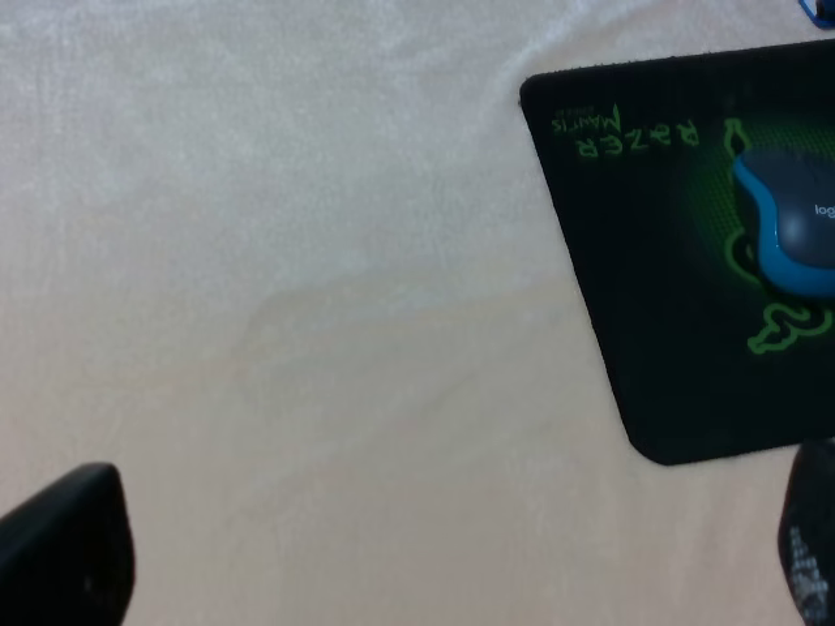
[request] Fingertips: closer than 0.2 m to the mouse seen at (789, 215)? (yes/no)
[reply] no
